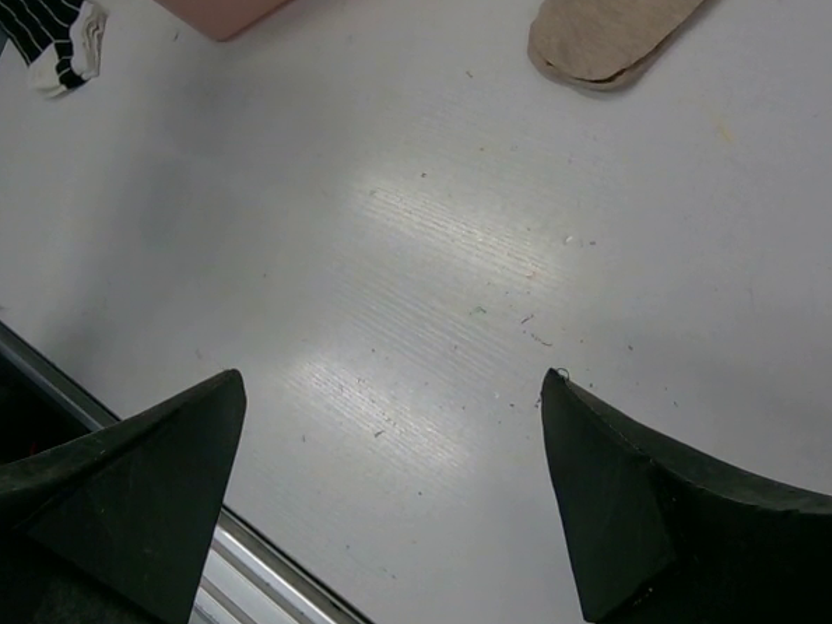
Would you say the tan sock at (596, 34) is left or right of the gripper?
(A) right
(B) left
Answer: (A)
how far till the fingertips are even with the tan sock at (596, 34)
(A) 27.0 centimetres
(B) 15.1 centimetres
Answer: (A)
